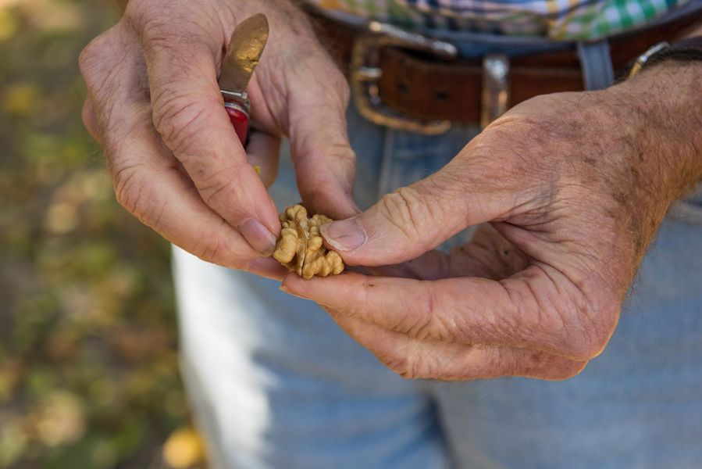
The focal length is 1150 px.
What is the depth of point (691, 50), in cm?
51.0
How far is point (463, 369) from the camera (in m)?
0.500
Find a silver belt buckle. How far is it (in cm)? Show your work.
Location: (374, 73)
Opposite edges: (380, 23), (401, 130)
Size in the image = √((401 − 380)² + (130 − 23)²) = 109 px
Actual size ≈ 5.6 cm
Depth = focal length × actual size ÷ size in the image = 1150 × 5.6 ÷ 109 = 59.1 cm
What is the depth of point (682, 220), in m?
0.558
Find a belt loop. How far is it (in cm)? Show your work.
Location: (596, 64)
Opposite edges: (592, 42), (600, 89)
Size in the image = √((600 − 592)² + (89 − 42)²) = 48 px
Actual size ≈ 2.3 cm
Depth = focal length × actual size ÷ size in the image = 1150 × 2.3 ÷ 48 = 55.1 cm
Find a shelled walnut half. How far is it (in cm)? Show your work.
Location: (305, 245)
Opposite edges: (285, 209), (324, 276)
Size in the image = √((324 − 285)² + (276 − 209)²) = 78 px
Actual size ≈ 3.2 cm
Depth = focal length × actual size ÷ size in the image = 1150 × 3.2 ÷ 78 = 47.2 cm
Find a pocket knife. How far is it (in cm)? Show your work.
Location: (242, 69)
Opposite edges: (242, 144), (251, 16)
Size in the image = √((251 − 242)² + (144 − 16)²) = 128 px
Actual size ≈ 5.5 cm
Depth = focal length × actual size ÷ size in the image = 1150 × 5.5 ÷ 128 = 49.4 cm
